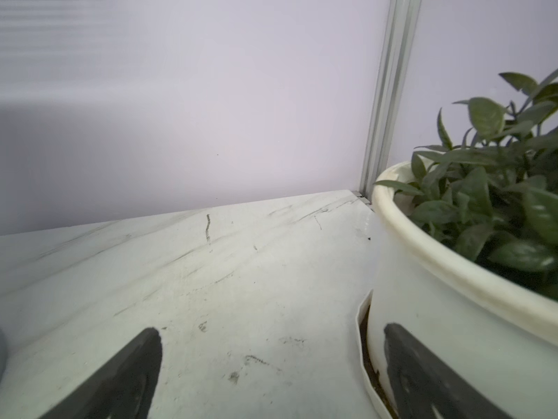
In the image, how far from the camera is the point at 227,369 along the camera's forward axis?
0.20 m

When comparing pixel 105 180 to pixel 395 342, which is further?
pixel 105 180

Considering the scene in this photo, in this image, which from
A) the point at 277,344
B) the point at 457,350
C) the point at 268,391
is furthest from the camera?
the point at 277,344

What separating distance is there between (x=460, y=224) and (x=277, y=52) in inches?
13.39

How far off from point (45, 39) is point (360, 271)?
47.9cm

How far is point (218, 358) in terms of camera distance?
0.21 m

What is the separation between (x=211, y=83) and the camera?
35.1 cm

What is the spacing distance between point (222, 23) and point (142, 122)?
0.18 m

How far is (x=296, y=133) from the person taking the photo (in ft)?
1.39

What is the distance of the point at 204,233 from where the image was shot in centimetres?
35.5

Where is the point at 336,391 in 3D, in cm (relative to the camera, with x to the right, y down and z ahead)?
(4.4, 13.3, 19.0)

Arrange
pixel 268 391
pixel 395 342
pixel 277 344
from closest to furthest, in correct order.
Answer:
pixel 395 342 < pixel 268 391 < pixel 277 344

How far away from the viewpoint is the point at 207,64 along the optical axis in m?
0.34

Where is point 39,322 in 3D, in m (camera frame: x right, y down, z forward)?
(-0.241, 0.106, 0.230)

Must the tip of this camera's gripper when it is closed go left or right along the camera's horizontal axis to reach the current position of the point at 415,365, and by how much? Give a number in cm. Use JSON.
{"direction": "right", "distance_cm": 4.8}

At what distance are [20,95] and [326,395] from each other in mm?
484

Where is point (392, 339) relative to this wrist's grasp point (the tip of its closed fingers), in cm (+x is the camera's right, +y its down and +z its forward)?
(4.7, -0.2, -0.4)

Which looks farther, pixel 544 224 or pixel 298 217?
pixel 298 217

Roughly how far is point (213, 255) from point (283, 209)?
0.490 ft

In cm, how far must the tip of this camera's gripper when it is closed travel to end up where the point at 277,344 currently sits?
14.1

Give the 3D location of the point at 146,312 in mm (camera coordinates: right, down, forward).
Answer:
(-138, 100, 243)

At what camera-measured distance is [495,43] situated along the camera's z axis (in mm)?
272

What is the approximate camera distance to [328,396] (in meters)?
0.19

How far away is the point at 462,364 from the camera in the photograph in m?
0.12

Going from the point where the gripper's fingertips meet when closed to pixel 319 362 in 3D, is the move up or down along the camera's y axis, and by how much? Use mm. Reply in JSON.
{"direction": "down", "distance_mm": 75}

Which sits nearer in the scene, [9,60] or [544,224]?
[544,224]

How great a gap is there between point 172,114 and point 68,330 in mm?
283
